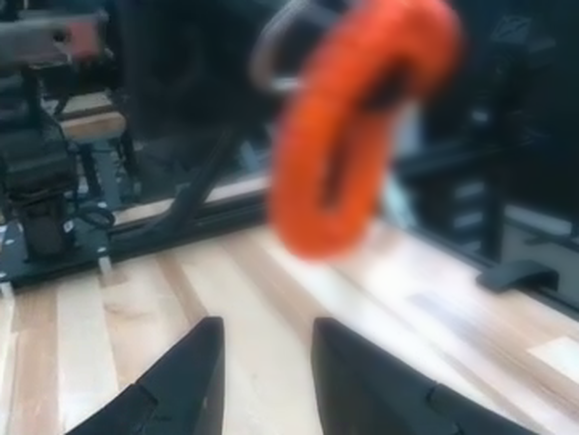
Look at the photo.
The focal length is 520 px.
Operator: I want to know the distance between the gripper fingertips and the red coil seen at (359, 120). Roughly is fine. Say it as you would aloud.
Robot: five centimetres
